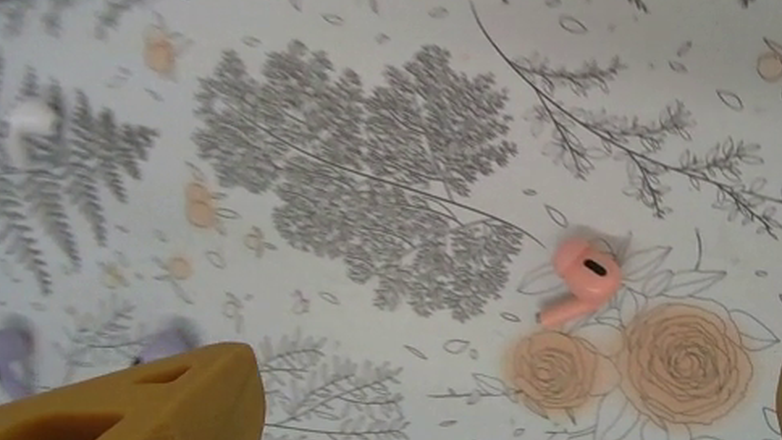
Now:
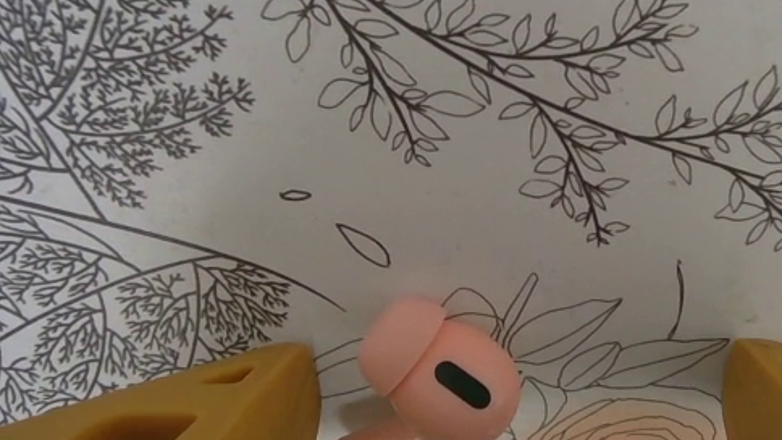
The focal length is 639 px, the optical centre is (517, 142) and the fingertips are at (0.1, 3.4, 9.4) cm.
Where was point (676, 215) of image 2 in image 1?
[693, 205]
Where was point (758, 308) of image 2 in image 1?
[739, 255]
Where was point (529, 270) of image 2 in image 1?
[628, 231]
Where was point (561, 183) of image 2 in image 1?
[641, 188]
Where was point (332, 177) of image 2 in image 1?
[545, 184]
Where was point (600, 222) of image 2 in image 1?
[659, 207]
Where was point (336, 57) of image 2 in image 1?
[551, 134]
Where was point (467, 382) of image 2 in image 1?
[597, 266]
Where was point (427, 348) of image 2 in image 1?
[580, 254]
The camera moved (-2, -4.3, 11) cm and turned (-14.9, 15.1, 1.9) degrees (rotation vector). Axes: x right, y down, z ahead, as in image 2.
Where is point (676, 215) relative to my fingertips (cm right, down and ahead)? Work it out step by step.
Match in image 1: (693, 205)
Lens distortion: small
Without the rotation = (693, 205) rotated by (14.9, -15.1, -1.9) degrees = (519, 35)
Shift in y = 35 - 215 = -180 px
Pixels from centre = 35 - 142 = -107 px
Depth = (focal length · move down - pixels from centre · move ahead) / shift = (639 · (-4.3) - (-107) · 11) / (-180) = (-2747.7 - (-1177)) / (-180) = -1570.7 / (-180) = 8.7 cm
Right of the camera = (x - centre x) · depth / focal length = (676 - 517) · 8.7 / 639 = 2.2 cm
Down from the camera = (y - centre y) · depth / focal length = (215 - 142) · 8.7 / 639 = 1.0 cm
From the fingertips = (right, down, depth) - fingertips = (2.2, 1.0, 8.7) - (0.1, 3.4, 9.4) = (2.1, -2.4, -0.7) cm
Between the fingers? no
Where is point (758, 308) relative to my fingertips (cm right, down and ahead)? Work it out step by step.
Match in image 1: (739, 255)
Lens distortion: small
Without the rotation = (739, 255) rotated by (14.9, -15.1, -1.9) degrees = (561, 81)
Shift in y = 81 - 308 = -227 px
Pixels from centre = 81 - 142 = -61 px
Depth = (focal length · move down - pixels from centre · move ahead) / shift = (639 · (-4.3) - (-61) · 11) / (-227) = (-2747.7 - (-671)) / (-227) = -2076.7 / (-227) = 9.1 cm
Right of the camera = (x - centre x) · depth / focal length = (758 - 517) · 9.1 / 639 = 3.4 cm
Down from the camera = (y - centre y) · depth / focal length = (308 - 142) · 9.1 / 639 = 2.4 cm
From the fingertips = (right, down, depth) - fingertips = (3.4, 2.4, 9.1) - (0.1, 3.4, 9.4) = (3.3, -1.0, -0.3) cm
Between the fingers? maybe
